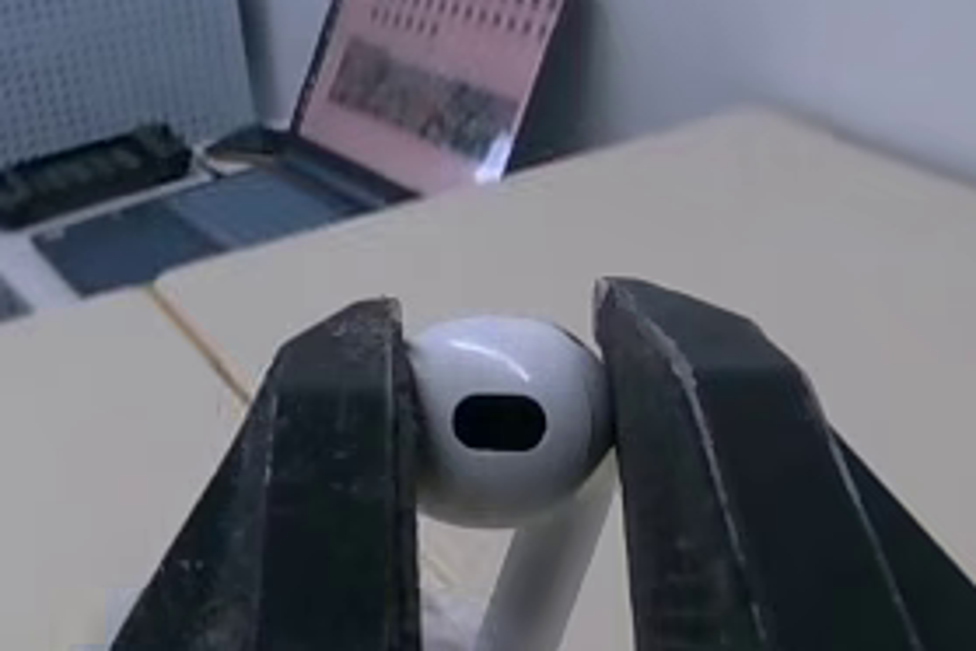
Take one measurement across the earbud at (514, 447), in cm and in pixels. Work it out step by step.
Real size ~ 1.4 cm
Opposite edges: (504, 318), (520, 524)
Apparent size = sqrt((520 - 504)**2 + (524 - 318)**2) = 207 px
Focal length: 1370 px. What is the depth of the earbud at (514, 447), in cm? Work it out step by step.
Depth = focal length * real size / apparent size = 1370 * 1.4 / 207 = 9.3 cm
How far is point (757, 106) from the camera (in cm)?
83.9
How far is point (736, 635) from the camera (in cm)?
6.6
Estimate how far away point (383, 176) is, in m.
1.074
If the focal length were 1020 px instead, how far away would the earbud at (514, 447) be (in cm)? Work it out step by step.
Depth = focal length * real size / apparent size = 1020 * 1.4 / 207 = 6.9 cm
